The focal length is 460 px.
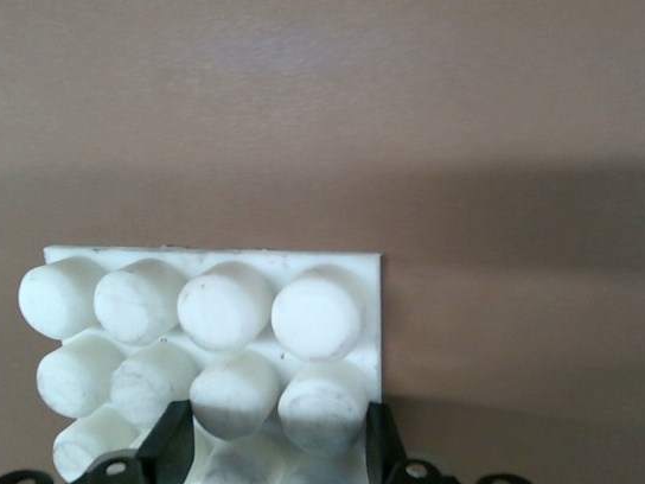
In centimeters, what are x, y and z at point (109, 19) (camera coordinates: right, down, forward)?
(-6.9, -7.2, 14.9)

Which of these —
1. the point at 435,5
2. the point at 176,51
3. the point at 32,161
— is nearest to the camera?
the point at 435,5

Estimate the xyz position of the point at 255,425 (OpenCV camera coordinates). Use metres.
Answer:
(-0.021, 0.058, 0.143)

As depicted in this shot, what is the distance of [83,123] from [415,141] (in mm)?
114

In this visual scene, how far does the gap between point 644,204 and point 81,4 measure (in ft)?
0.591

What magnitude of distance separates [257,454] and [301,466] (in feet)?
0.050

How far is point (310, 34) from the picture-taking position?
135 mm

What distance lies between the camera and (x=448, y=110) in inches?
5.12

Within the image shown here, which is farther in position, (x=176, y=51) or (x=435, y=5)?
(x=176, y=51)

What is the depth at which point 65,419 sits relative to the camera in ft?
0.630

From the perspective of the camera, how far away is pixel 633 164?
0.401ft

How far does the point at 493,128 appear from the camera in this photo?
0.128 meters

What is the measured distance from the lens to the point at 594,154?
124 mm

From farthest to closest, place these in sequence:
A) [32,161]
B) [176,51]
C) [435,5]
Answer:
1. [32,161]
2. [176,51]
3. [435,5]

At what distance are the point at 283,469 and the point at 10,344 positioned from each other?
13.0 centimetres

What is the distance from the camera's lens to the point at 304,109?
0.459 ft

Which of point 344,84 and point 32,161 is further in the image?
point 32,161

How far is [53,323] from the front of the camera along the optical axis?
15.3 cm

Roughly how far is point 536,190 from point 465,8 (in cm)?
5.2

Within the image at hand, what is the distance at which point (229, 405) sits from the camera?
0.464 feet

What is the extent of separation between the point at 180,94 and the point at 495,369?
0.435 feet

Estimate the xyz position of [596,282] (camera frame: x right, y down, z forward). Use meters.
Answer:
(0.078, 0.012, 0.130)
